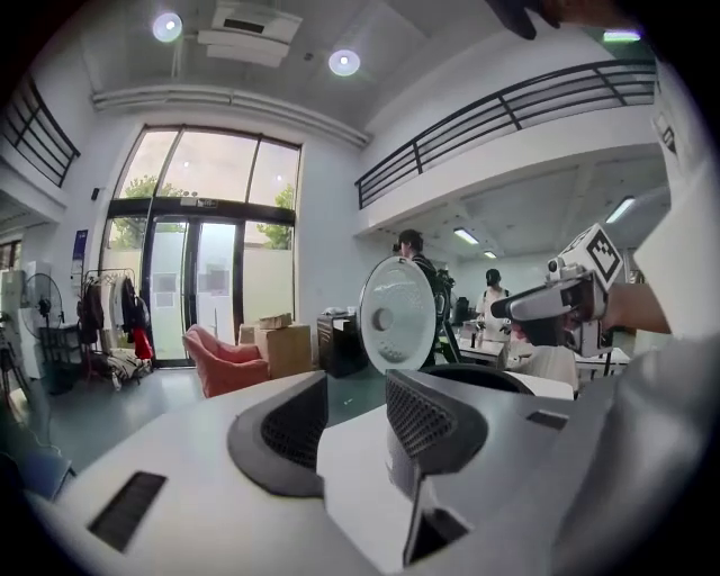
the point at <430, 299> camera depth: 44 cm
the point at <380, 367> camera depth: 30 cm
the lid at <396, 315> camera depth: 36 cm
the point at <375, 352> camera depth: 30 cm
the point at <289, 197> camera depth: 291 cm
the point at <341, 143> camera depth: 324 cm
